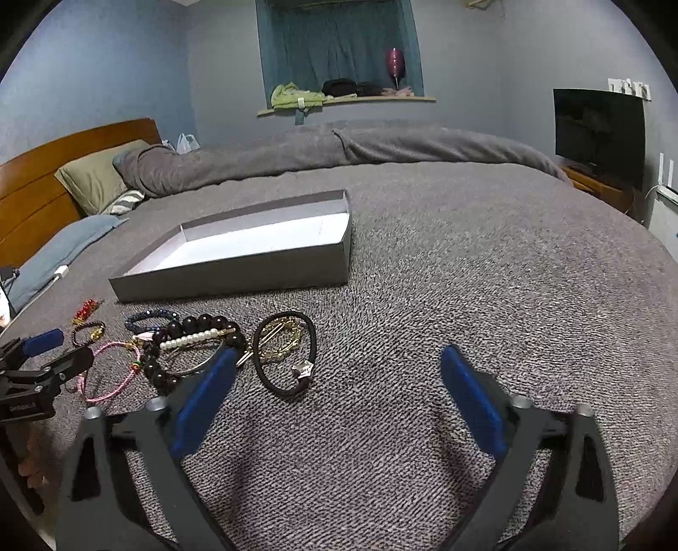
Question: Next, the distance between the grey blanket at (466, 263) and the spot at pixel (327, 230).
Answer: about 17.4cm

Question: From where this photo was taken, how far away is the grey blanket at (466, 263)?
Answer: about 21.3cm

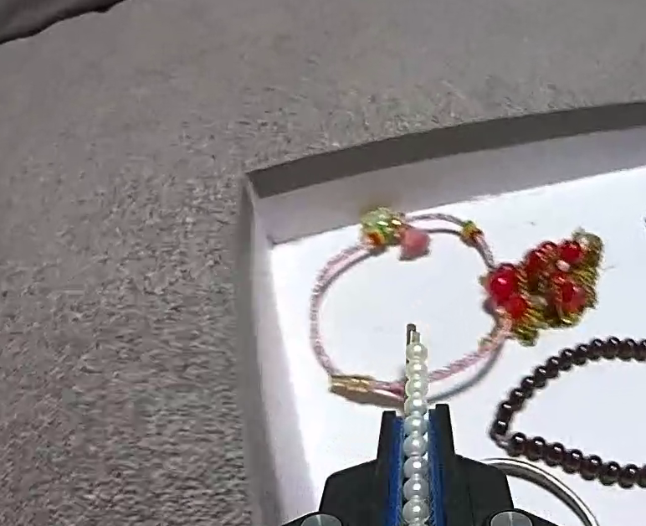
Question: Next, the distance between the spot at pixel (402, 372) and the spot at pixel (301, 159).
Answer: about 8.6cm

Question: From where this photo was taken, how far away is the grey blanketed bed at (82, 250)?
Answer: about 22.2cm

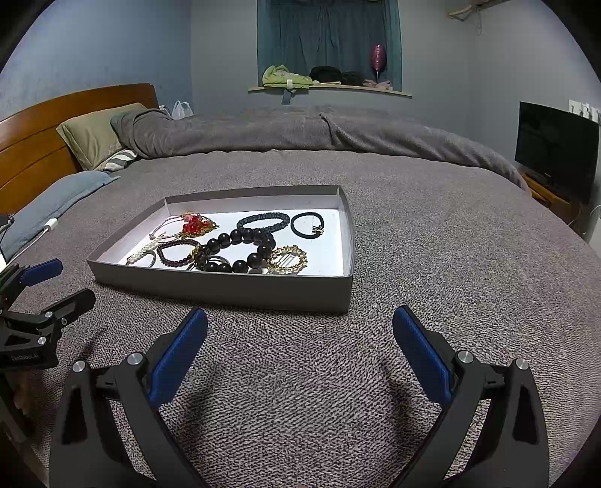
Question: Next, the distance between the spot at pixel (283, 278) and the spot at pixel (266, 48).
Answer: about 262.9cm

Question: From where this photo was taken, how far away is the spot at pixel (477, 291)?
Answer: about 16.3cm

